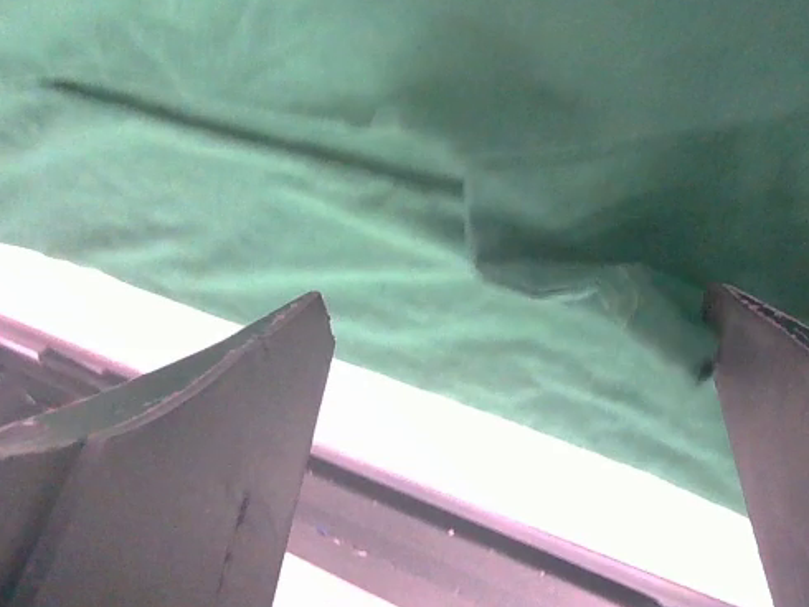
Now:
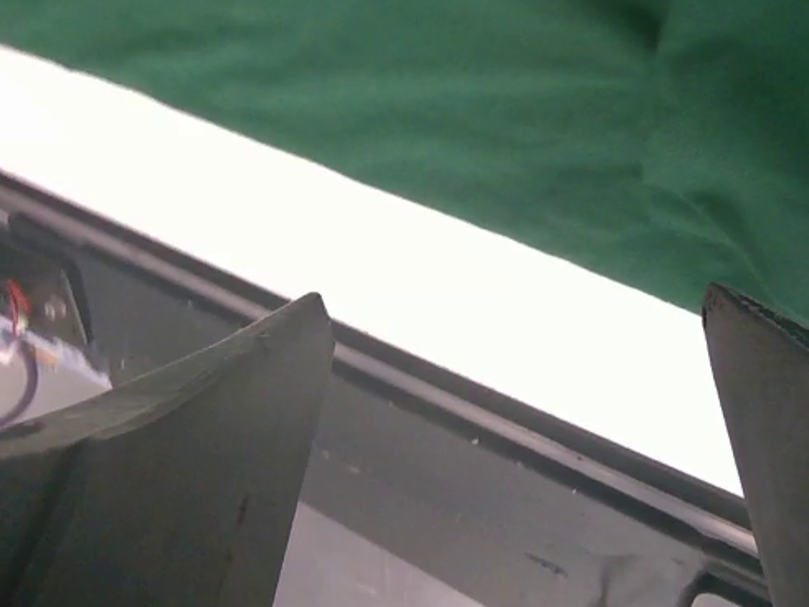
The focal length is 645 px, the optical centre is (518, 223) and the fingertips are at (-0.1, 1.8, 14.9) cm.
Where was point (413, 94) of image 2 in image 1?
[317, 283]
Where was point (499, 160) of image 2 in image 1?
[400, 333]
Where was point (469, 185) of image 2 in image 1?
[383, 351]
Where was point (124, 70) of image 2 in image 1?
[87, 260]
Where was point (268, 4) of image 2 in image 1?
[181, 211]
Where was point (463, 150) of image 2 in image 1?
[370, 325]
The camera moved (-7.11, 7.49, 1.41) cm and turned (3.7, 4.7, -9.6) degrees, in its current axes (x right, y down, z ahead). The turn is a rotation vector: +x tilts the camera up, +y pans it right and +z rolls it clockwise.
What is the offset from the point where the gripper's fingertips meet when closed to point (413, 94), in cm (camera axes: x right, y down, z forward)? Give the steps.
Same point in image 1: (317, 283)
Lens distortion: small
Corrected for the turn = (317, 283) rotated by (-3.7, -4.7, 9.6) degrees = (245, 287)
Shift in y = 287 - 94 = 193 px
Pixels from centre = 287 - 223 = 64 px
Depth = (focal length · move down - pixels from centre · move ahead) / shift = (645 · 7.49 - 64 · 1.41) / 193 = (4831.05 - 90.24) / 193 = 4740.81 / 193 = 24.6 cm
Right of the camera = (x - centre x) · depth / focal length = (413 - 518) · 24.6 / 645 = -4.0 cm
Down from the camera = (y - centre y) · depth / focal length = (94 - 223) · 24.6 / 645 = -4.9 cm
From the fingertips = (right, down, depth) - fingertips = (-4.0, -4.9, 24.6) - (-0.1, 1.8, 14.9) = (-3.9, -6.7, 9.7) cm
If I closed now, would that point be between the fingertips? no
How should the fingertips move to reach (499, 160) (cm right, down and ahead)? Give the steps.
Same point in image 1: (400, 333)
Lens distortion: small
Corrected for the turn = (400, 333) rotated by (-3.7, -4.7, 9.6) degrees = (322, 352)
Shift in y = 352 - 160 = 192 px
Pixels from centre = 352 - 223 = 129 px
Depth = (focal length · move down - pixels from centre · move ahead) / shift = (645 · 7.49 - 129 · 1.41) / 192 = (4831.05 - 181.89) / 192 = 4649.16 / 192 = 24.2 cm
Right of the camera = (x - centre x) · depth / focal length = (499 - 518) · 24.2 / 645 = -0.7 cm
Down from the camera = (y - centre y) · depth / focal length = (160 - 223) · 24.2 / 645 = -2.4 cm
From the fingertips = (right, down, depth) - fingertips = (-0.7, -2.4, 24.2) - (-0.1, 1.8, 14.9) = (-0.6, -4.2, 9.3) cm
If I closed now, would that point be between the fingertips? no
